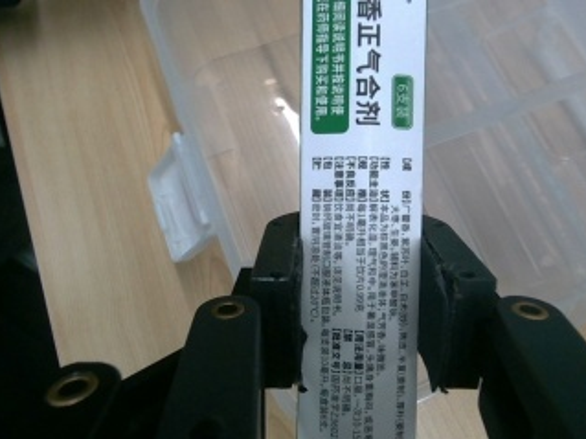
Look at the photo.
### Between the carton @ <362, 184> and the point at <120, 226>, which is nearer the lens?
The carton @ <362, 184> is nearer.

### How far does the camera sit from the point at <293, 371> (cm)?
The camera is 8.0 cm from the point at <293, 371>.

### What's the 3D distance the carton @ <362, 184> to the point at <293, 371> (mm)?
About 43 mm, straight-line.

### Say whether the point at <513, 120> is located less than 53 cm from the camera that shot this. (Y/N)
Y

